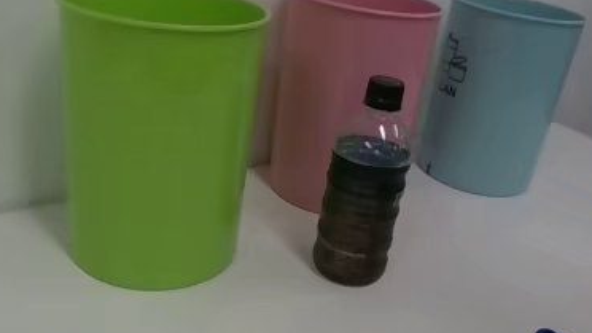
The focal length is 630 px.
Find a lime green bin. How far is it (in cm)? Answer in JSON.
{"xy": [158, 133], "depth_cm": 43.2}
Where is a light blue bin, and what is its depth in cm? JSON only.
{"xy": [497, 90], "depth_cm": 67.5}
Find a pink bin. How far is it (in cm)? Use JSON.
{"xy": [341, 90], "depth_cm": 57.3}
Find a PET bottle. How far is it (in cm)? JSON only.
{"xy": [362, 188], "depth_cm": 48.3}
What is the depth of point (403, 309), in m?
0.51
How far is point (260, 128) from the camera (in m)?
0.70
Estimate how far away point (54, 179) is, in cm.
58.8
